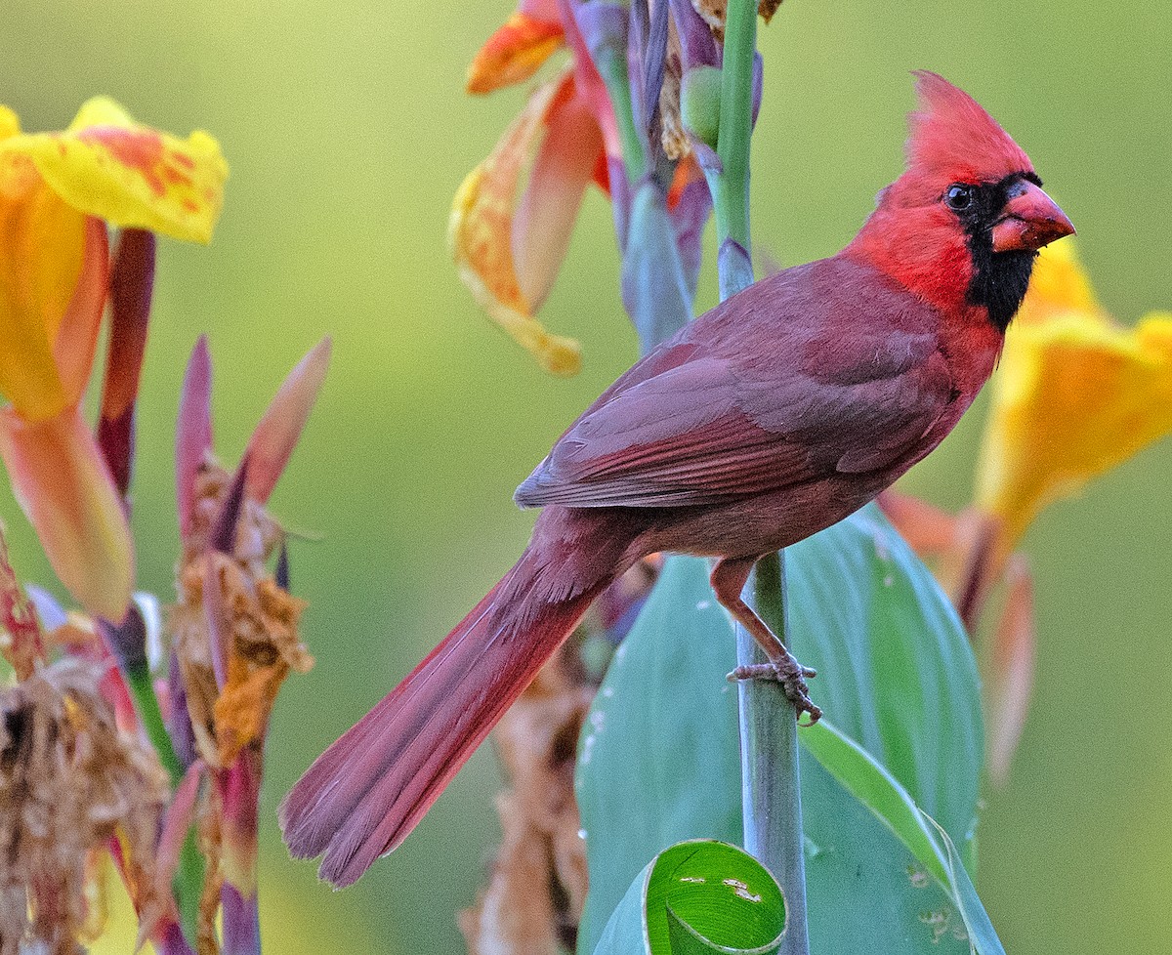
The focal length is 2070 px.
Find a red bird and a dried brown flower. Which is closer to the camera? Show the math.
Red bird: at (720, 453), depth ≈ 40.6 cm
Dried brown flower: at (236, 623), depth ≈ 45.3 cm
Comparison: 40.6 < 45.3
Closer: red bird
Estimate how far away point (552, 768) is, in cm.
51.0
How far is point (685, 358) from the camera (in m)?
0.408
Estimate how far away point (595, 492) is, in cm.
40.1
